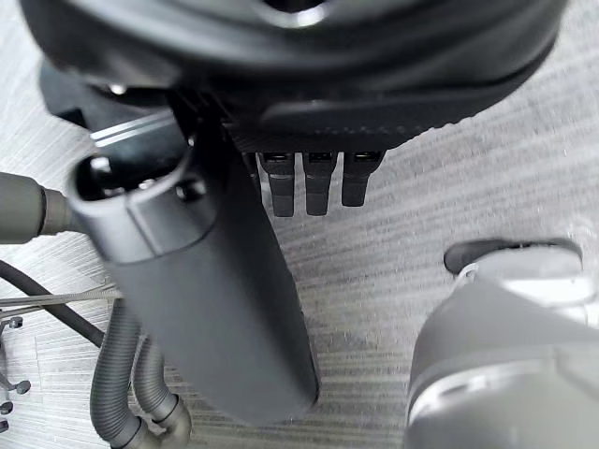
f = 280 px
<question>Which of the two, the spot at [477, 122] or the spot at [264, 351], is further from the camera?</question>
<answer>spot at [477, 122]</answer>
<question>What is the distance between the camera and the spot at [314, 375] in cm?</question>
<answer>8.8</answer>
<question>If I'm looking through this camera, how far away is the spot at [225, 429] in cm?</question>
<answer>79.8</answer>
<question>What's the depth to the spot at [334, 129] in cm?</question>
<answer>6.3</answer>
